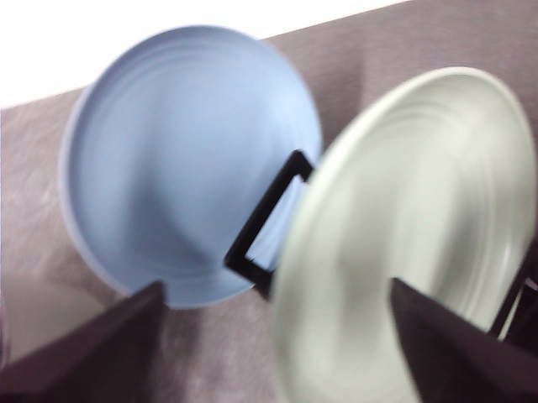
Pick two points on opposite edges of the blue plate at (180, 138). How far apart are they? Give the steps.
Real size ~ 19.3 cm
Edge pixels: (116, 288), (247, 36)
Size in the image = sqrt((247 - 116)**2 + (288 - 36)**2) = 284 px
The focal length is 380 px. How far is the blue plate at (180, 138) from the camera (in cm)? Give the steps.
Depth = focal length * real size / size in the image = 380 * 19.3 / 284 = 25.8 cm
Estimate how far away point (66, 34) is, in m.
0.536
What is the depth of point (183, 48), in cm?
25.4
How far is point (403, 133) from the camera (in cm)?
18.0
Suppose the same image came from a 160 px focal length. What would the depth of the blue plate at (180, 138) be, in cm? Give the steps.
Depth = focal length * real size / size in the image = 160 * 19.3 / 284 = 10.9 cm
